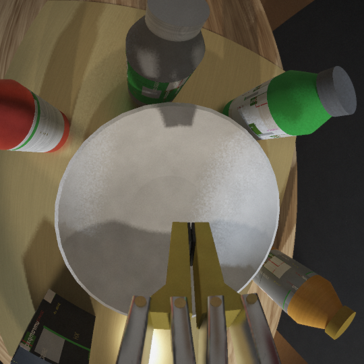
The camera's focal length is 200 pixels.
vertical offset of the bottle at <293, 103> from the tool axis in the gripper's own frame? Up by 0.080 m.
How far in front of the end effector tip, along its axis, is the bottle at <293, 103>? Around 0.027 m.
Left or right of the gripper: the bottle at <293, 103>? Right.
